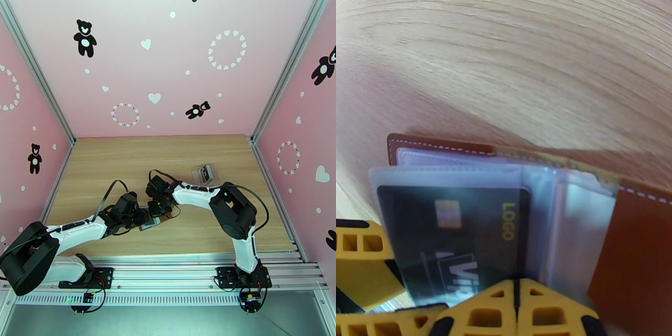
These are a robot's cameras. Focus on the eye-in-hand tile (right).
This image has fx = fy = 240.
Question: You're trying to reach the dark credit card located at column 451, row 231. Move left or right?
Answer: Left, as far as I can tell.

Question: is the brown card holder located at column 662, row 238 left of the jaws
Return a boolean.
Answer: false

